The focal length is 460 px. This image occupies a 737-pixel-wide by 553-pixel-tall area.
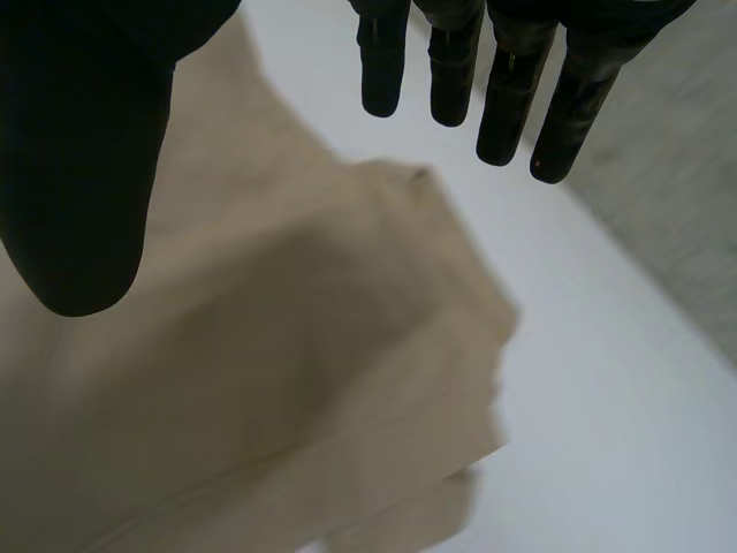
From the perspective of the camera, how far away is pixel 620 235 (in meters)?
0.665

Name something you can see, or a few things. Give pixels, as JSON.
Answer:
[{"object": "shorts", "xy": [287, 345]}]

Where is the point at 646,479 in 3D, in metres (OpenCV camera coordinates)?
(0.228, 0.168, 0.364)

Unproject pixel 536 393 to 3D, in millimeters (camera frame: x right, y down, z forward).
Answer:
(131, 92, 345)

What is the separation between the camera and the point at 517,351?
0.364 meters

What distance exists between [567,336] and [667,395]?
5.84 inches

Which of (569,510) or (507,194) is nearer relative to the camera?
(569,510)

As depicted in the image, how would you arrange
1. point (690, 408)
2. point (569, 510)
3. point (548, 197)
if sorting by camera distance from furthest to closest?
point (548, 197) > point (690, 408) > point (569, 510)

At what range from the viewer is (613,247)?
2.125 ft

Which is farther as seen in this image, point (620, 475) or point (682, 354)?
point (682, 354)

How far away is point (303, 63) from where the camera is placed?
0.497 meters

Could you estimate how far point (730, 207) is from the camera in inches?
22.73

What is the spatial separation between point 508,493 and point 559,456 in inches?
2.19

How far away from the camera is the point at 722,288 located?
0.608 meters

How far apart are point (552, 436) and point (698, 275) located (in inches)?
17.71

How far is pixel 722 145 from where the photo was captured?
1.849 feet

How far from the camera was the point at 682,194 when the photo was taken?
1.979 ft

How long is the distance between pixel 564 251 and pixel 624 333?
11.6 cm
